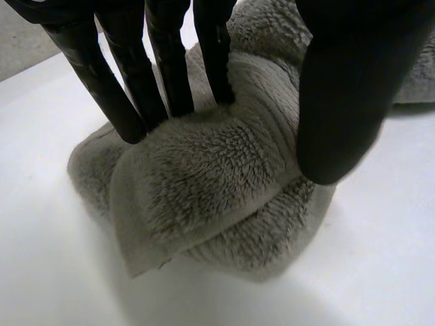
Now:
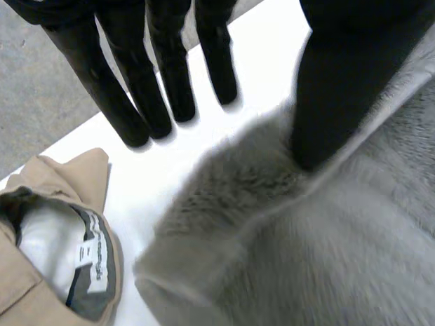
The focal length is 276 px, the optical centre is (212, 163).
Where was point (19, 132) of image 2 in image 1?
out of view
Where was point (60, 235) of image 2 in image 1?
out of view
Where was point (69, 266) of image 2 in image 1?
out of view
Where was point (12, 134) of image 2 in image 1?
out of view
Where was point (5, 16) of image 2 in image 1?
out of view
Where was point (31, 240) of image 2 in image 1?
out of view
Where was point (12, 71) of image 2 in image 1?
out of view
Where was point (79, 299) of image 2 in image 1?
out of view
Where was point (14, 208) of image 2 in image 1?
out of view
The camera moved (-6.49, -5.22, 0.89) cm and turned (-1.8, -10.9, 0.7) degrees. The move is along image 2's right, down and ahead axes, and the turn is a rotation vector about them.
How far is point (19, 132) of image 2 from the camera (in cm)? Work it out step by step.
Same point in image 1: out of view, so can't triangulate
Depth by eye ≈ 46.8 cm
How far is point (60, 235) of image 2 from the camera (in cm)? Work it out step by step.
Same point in image 1: out of view, so can't triangulate
Depth by eye ≈ 23.4 cm
